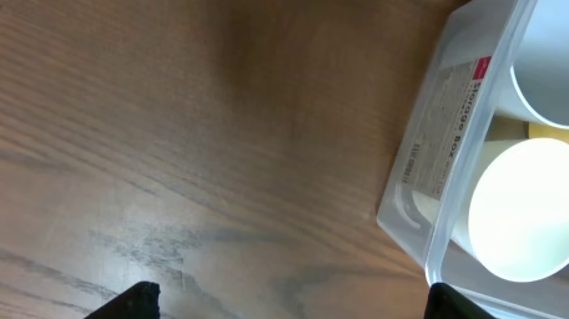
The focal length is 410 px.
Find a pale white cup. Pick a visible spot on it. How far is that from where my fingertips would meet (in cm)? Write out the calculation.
Where the fingertips would meet: pixel (281, 306), depth: about 9.5 cm
Pale white cup: pixel (528, 208), depth: about 21.5 cm
Ahead = object depth - fingertip depth = 21.5 - 9.5 = 12.0 cm
Right of the fingertips: about 13.1 cm
Down from the fingertips: about -0.9 cm
Straight-line distance = sqrt(ahead^2 + right^2 + down^2) = sqrt(12.0^2 + 13.1^2 + (-0.9)^2) = 17.8 cm
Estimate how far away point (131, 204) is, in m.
0.259
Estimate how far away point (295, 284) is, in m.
0.286
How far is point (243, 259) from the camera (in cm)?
27.7
